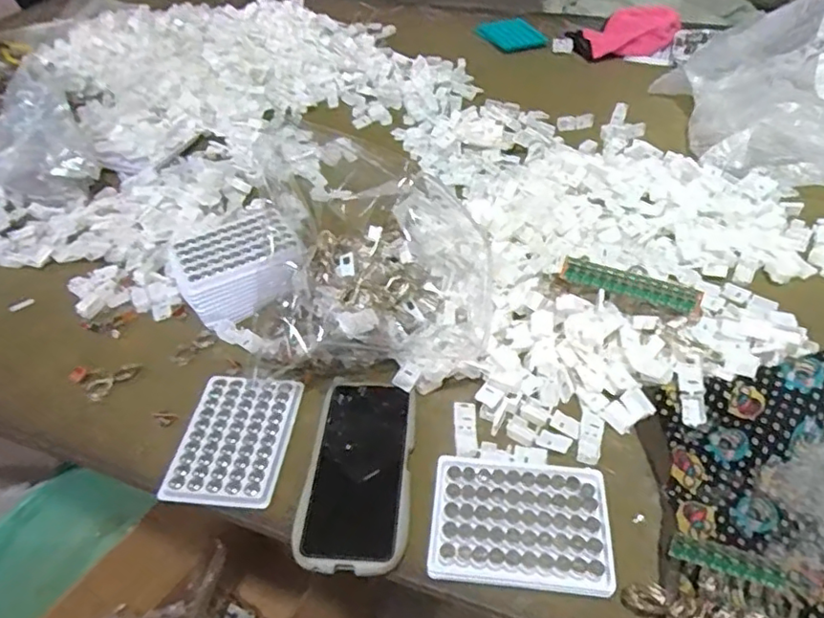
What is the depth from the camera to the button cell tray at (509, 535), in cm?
44.8
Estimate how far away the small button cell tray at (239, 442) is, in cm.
51.7
